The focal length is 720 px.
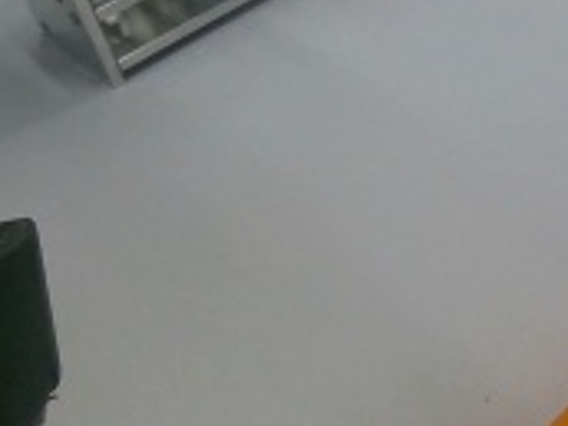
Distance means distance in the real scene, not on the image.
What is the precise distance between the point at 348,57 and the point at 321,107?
0.042 meters

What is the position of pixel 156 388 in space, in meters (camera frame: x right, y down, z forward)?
(-0.043, 0.061, 0.249)

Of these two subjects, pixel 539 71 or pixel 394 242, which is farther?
pixel 539 71

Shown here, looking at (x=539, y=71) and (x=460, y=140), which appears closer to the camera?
(x=460, y=140)

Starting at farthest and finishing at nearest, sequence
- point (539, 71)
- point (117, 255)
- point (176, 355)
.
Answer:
point (539, 71) → point (117, 255) → point (176, 355)

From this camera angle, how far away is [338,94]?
1.145 ft

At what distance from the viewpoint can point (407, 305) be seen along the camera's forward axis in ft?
0.816

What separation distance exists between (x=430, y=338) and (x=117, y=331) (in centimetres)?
11.7

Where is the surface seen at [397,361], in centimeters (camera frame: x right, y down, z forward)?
(3.8, 4.9, 23.3)

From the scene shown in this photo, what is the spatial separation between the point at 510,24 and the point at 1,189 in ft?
0.860

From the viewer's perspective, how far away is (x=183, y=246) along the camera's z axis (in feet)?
0.975

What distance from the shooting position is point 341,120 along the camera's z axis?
1.096 ft

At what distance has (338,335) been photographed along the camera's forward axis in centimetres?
24.7

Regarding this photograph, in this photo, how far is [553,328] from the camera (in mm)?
228

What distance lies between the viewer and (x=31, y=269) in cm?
8.4

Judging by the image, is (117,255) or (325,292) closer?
(325,292)

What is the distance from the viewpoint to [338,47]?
379mm

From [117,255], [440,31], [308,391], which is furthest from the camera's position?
[440,31]

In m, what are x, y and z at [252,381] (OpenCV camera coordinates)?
(-0.010, 0.057, 0.241)

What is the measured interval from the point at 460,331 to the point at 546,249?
1.88 inches

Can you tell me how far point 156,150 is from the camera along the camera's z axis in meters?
0.349

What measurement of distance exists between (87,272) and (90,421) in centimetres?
7.2

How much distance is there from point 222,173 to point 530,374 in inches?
6.48
